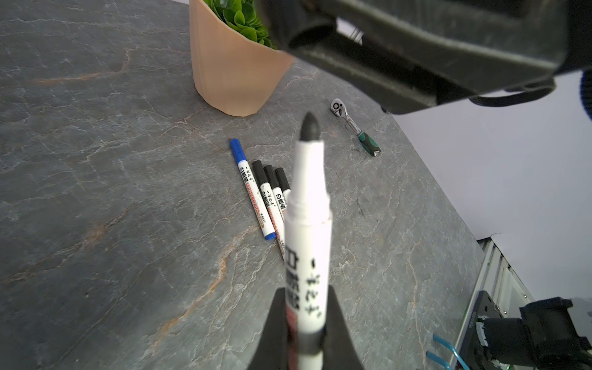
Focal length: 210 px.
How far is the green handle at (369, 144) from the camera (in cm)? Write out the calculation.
Real span: about 6.2 cm
Opposite edges: (359, 134), (379, 154)
Span in the image = sqrt((379 - 359)^2 + (154 - 134)^2) = 28 px
Depth = focal length * real span / span in the image = 210 * 6.2 / 28 = 46.5 cm
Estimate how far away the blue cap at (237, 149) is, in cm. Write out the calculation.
Real span: about 3.3 cm
Opposite edges: (233, 138), (241, 160)
Span in the image = sqrt((241 - 233)^2 + (160 - 138)^2) = 23 px
Depth = focal length * real span / span in the image = 210 * 3.3 / 23 = 30.1 cm
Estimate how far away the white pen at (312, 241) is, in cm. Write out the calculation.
Real span: about 1.2 cm
Opposite edges: (285, 241), (330, 241)
Span in the image = 330 - 285 = 45 px
Depth = focal length * real span / span in the image = 210 * 1.2 / 45 = 5.6 cm
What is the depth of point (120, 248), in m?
0.19
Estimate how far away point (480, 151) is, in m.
0.55
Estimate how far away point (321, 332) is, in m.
0.07
